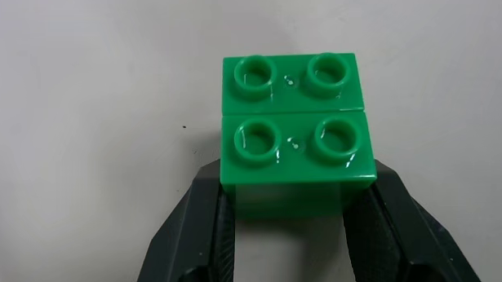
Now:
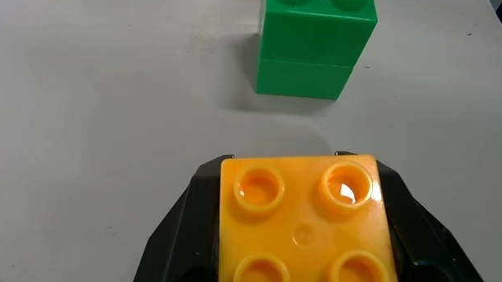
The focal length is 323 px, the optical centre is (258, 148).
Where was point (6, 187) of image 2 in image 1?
[412, 44]
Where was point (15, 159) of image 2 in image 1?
[414, 27]
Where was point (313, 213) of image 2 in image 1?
moved
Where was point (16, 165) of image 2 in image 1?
[416, 32]
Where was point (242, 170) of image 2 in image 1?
moved
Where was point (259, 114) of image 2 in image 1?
out of view
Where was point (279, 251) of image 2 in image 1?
moved
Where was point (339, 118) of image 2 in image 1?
out of view
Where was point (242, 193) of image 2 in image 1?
moved
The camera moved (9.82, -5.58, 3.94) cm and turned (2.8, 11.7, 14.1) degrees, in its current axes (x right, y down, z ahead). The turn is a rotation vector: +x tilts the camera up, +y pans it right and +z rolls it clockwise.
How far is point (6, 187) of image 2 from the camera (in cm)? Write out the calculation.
Same point in image 1: (412, 44)
Lens distortion: too large to triangulate
Estimated depth ≈ 9.4 cm
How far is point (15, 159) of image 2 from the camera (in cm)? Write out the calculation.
Same point in image 1: (414, 27)
Lens distortion: too large to triangulate
Estimated depth ≈ 9.8 cm
